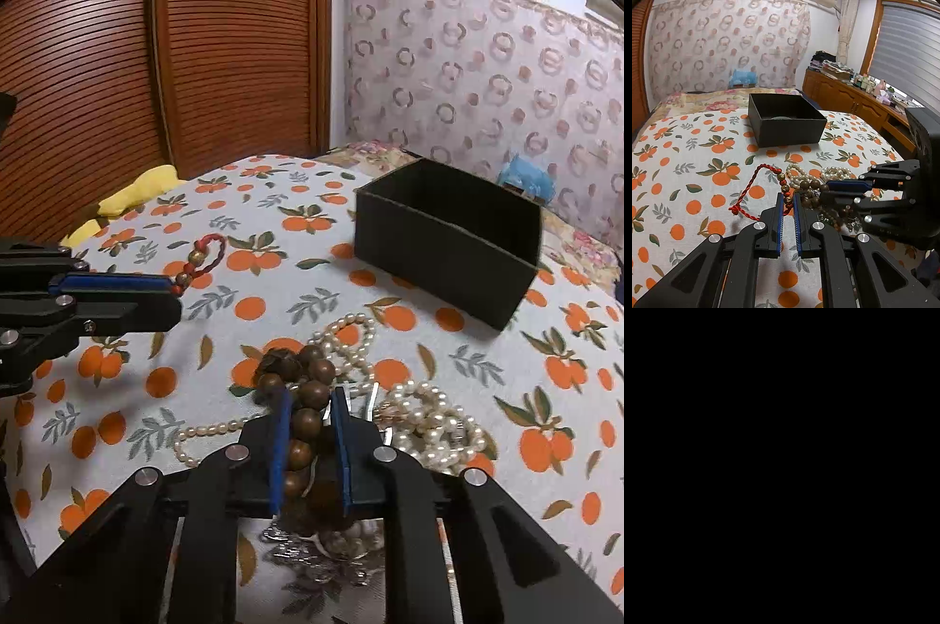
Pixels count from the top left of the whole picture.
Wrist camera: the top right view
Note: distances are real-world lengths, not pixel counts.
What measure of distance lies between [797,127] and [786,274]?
21.8 centimetres

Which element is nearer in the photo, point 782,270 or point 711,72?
point 782,270

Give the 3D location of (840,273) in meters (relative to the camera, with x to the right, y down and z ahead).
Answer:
(0.022, 0.048, 0.041)

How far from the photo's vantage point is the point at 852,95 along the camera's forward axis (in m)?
1.43

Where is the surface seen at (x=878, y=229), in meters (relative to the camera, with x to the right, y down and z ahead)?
(0.081, 0.065, 0.096)

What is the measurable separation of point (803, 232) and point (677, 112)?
1.18m

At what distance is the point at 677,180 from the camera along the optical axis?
0.17m

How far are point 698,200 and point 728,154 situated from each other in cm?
9.3

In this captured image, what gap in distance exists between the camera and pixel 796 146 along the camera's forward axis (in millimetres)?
278

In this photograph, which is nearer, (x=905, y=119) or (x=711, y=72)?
(x=905, y=119)

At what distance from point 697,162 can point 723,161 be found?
1.75 inches

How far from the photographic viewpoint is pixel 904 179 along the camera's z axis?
128 mm

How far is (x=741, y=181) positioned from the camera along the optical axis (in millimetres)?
192

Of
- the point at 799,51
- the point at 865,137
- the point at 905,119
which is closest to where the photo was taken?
the point at 865,137

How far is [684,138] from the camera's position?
0.24 m

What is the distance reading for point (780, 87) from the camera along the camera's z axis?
2100 mm

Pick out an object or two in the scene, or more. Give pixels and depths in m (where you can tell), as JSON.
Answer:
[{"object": "wooden cabinet", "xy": [847, 99], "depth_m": 1.499}, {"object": "open black box", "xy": [788, 132], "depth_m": 0.251}, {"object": "orange-print bedspread", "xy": [693, 166], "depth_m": 0.194}, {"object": "red cord bracelet", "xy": [781, 175]}]

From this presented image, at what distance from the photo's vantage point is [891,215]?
0.324ft
